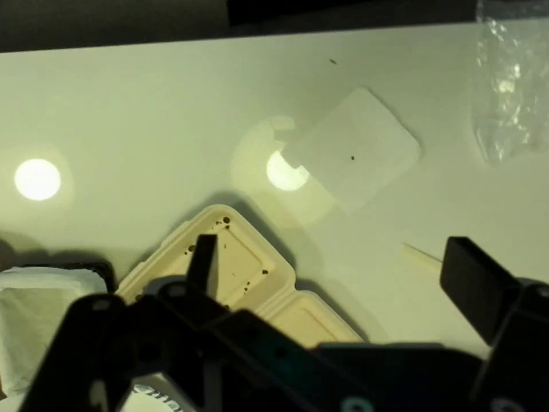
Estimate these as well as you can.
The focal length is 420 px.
Looking at this photo, would you say the point at (199, 239) is nearer to the camera than the point at (191, 32)?
yes

How much distance separates the camera from the point at (108, 193)?
58.0 centimetres

Measure the straight-line distance from the point at (108, 193) to the point at (241, 83).
24.0 centimetres

Answer this for the image: the point at (38, 40) closer to the camera than the point at (445, 57)?
no

Let me know the depth of the point at (12, 362).
55.6 centimetres

